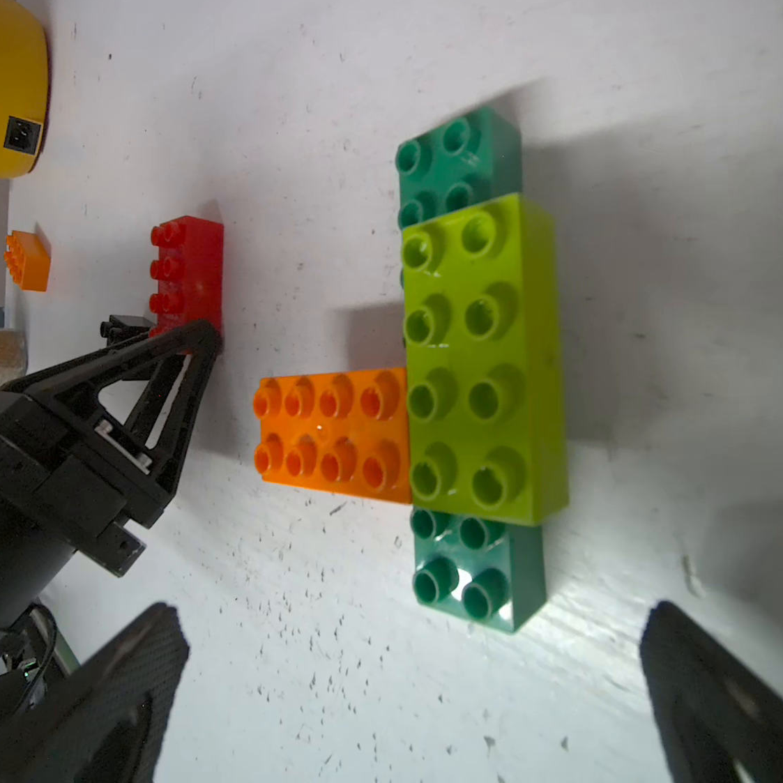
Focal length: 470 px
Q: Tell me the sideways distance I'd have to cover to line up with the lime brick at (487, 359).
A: Right: 1.6 cm.
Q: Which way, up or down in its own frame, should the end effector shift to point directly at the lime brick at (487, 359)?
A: Up.
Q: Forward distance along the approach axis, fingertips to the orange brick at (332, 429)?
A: About 5.0 cm.
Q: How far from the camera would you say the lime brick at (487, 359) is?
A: About 10.4 cm.
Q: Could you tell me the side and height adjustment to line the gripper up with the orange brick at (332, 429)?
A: Left: 2.4 cm; up: 1.1 cm.
